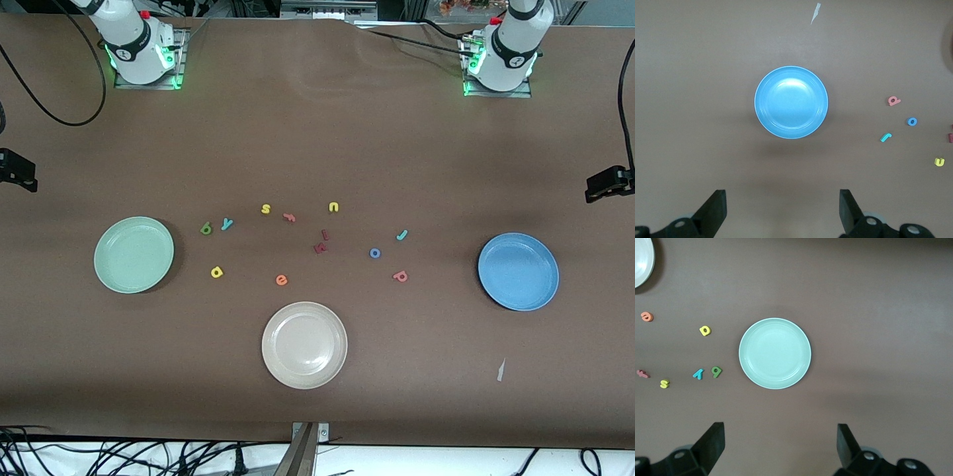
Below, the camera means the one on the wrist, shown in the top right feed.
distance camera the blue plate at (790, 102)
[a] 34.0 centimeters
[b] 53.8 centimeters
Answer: b
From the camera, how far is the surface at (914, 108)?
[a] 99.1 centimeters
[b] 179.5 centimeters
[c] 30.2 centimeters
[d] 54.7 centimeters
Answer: d
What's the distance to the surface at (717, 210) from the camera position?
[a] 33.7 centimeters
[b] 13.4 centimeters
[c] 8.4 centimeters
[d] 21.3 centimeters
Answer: b
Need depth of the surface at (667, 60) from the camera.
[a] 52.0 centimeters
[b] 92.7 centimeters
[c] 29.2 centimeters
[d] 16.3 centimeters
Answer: a
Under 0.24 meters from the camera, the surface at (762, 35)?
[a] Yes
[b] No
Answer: b
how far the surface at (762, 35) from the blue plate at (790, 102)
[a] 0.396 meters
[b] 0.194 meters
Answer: b
